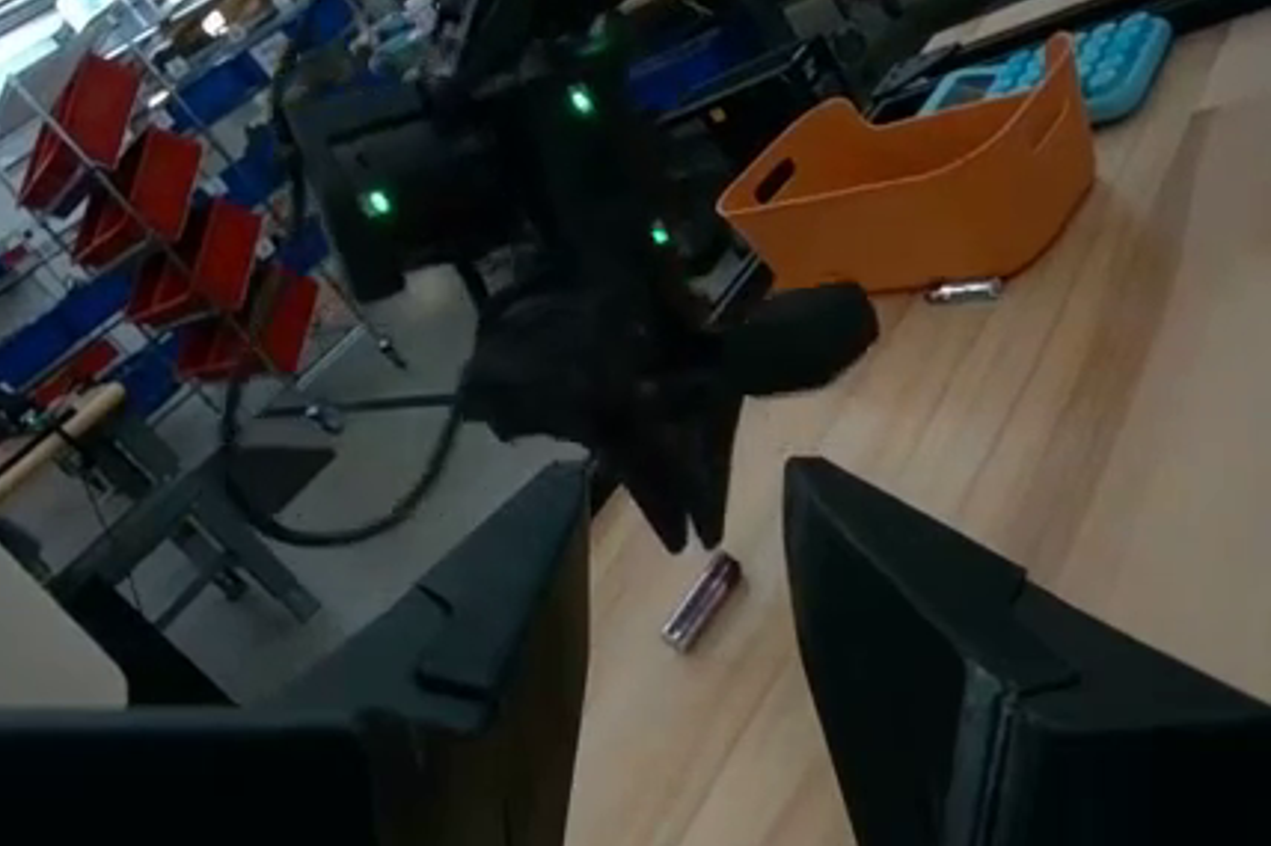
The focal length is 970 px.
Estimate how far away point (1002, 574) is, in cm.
7.7
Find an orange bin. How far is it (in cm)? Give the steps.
Pixel: (928, 200)
Edges: (742, 237), (1091, 139)
Apparent size = sqrt((1091 - 742)^2 + (237 - 139)^2) = 362 px
Actual size: about 20.1 cm
Distance = focal length * actual size / apparent size = 970 * 20.1 / 362 = 53.9 cm
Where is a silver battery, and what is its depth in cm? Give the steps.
Pixel: (717, 583)
Edges: (673, 644), (733, 560)
Apparent size = sqrt((733 - 673)^2 + (644 - 560)^2) = 103 px
Actual size: about 4.8 cm
Distance = focal length * actual size / apparent size = 970 * 4.8 / 103 = 45.2 cm
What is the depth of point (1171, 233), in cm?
46.2
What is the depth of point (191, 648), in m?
2.955
